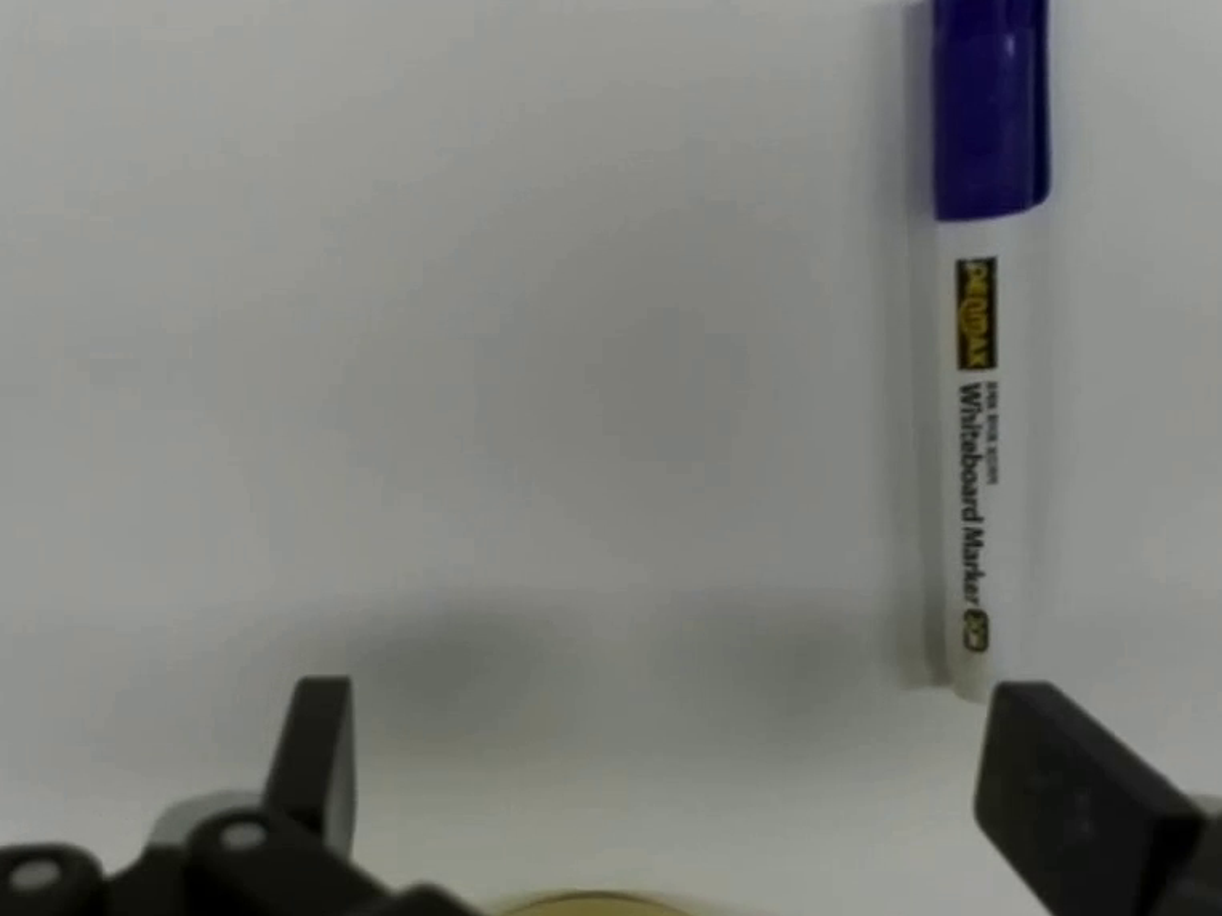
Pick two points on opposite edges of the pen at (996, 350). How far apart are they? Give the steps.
True span: about 1.8 cm
Edges: (936, 350), (1033, 350)
Apparent span = 1033 - 936 = 97 px
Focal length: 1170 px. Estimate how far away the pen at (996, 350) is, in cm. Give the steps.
Distance from the camera = focal length * true span / apparent span = 1170 * 1.8 / 97 = 21.7 cm
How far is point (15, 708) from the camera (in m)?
0.26
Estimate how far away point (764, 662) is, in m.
0.24
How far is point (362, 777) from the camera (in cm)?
26.0
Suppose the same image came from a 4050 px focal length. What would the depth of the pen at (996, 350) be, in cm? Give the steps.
Distance from the camera = focal length * true span / apparent span = 4050 * 1.8 / 97 = 75.2 cm
